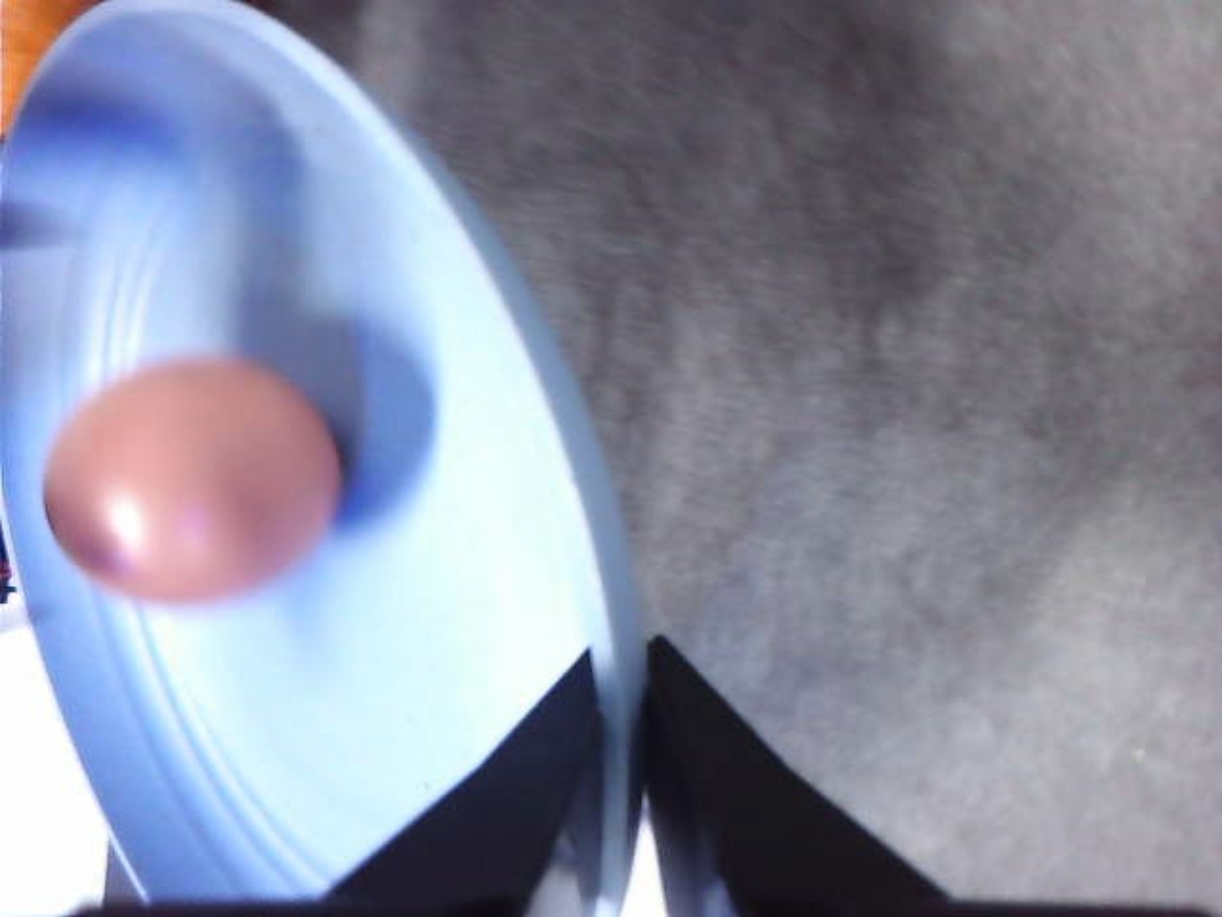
Query: Test: the egg at (193, 478) width greater than 10 cm? Reply YES or NO.
Result: NO
Query: How far off is the egg at (193, 478) from the plate at (218, 191)? (in cm) A rough figure will do. Number only.
Result: 5
Query: How far away from the viewer does the plate sit? (in cm) A rough figure will do. Number only.
Result: 16
